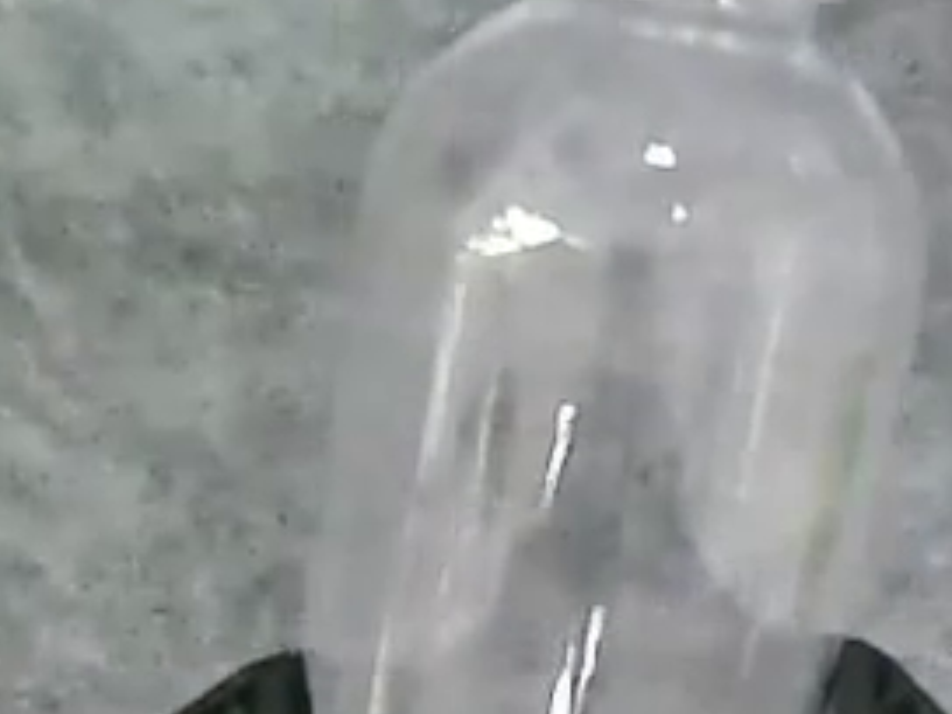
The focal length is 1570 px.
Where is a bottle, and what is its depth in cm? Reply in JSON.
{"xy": [642, 243], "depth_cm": 13.1}
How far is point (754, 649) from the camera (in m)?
0.143
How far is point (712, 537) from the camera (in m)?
0.139
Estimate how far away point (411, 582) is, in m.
0.137
